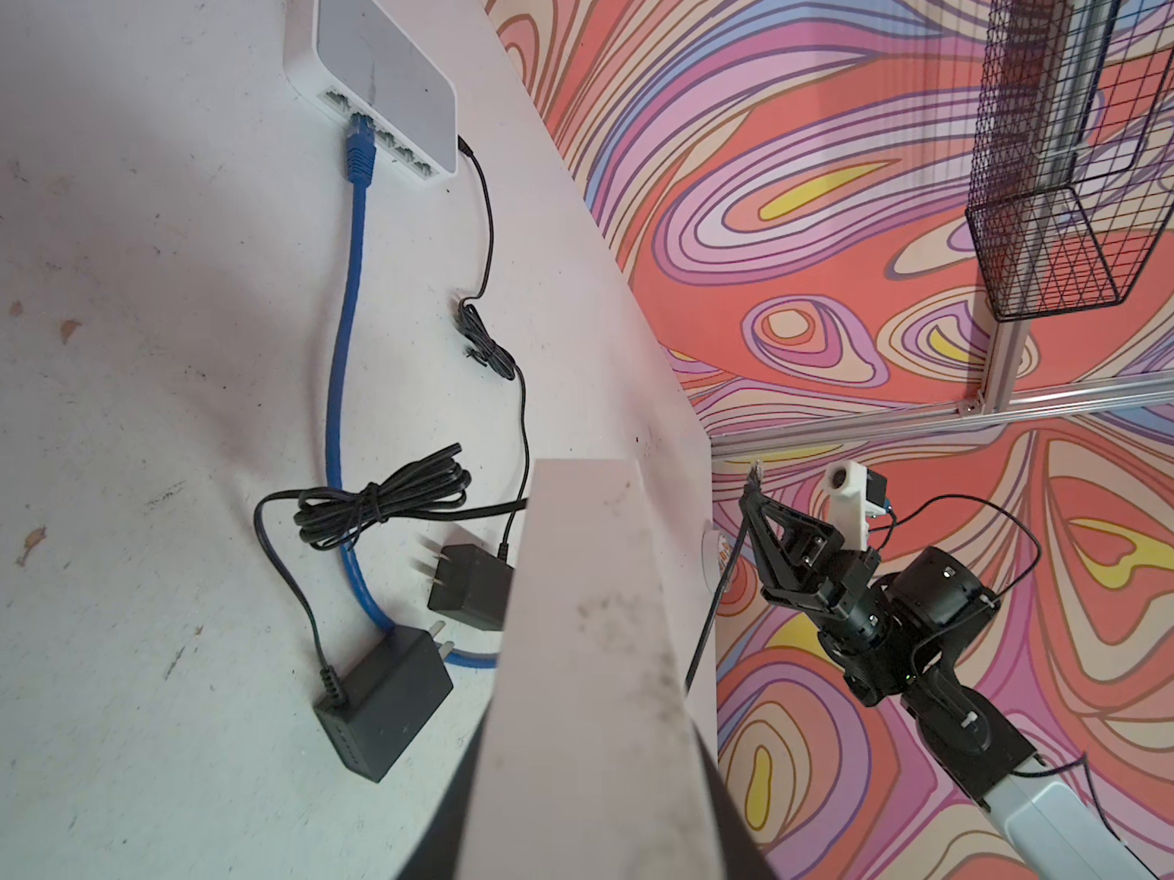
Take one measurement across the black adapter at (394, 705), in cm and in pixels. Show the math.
True span ≈ 4.0 cm
Edge pixels: (356, 667), (419, 730)
Span in pixels = √((419 − 356)² + (730 − 667)²) = 89 px
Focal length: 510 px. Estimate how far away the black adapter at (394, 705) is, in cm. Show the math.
Distance = focal length × true span ÷ span in pixels = 510 × 4.0 ÷ 89 = 22.9 cm
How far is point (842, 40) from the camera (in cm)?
47.2
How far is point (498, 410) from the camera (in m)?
0.371
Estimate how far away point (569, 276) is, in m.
0.515
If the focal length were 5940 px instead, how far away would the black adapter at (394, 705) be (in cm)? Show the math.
Distance = focal length × true span ÷ span in pixels = 5940 × 4.0 ÷ 89 = 267.0 cm
